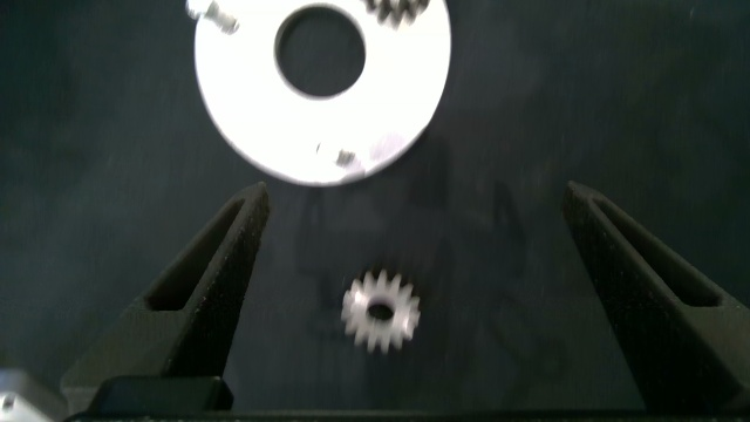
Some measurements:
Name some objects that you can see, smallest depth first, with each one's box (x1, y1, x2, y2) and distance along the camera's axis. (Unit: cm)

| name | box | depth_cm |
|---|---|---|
| white plastic part | [196, 0, 451, 185] | 20.7 |
| small metal gear | [341, 271, 420, 353] | 21.1 |

